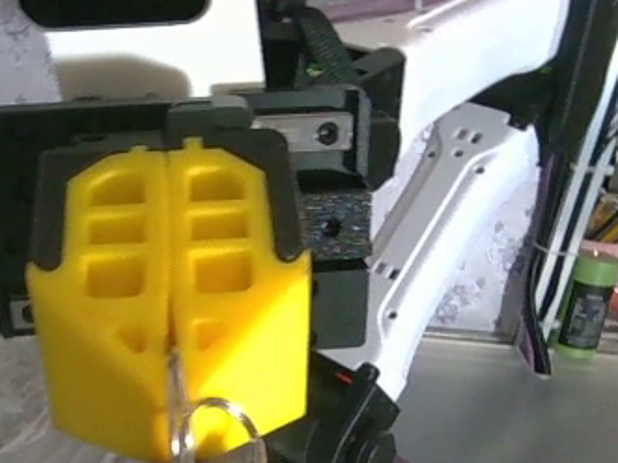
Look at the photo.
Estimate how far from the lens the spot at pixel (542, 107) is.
The depth is 0.484 m.
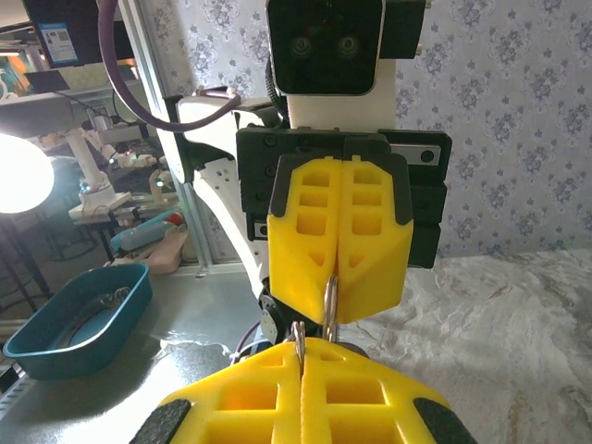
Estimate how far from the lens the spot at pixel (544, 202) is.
The depth is 0.678 m.
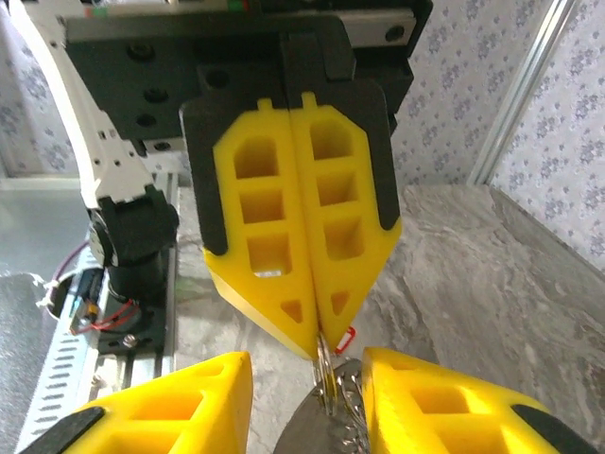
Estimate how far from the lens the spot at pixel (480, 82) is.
The depth is 0.781 m.
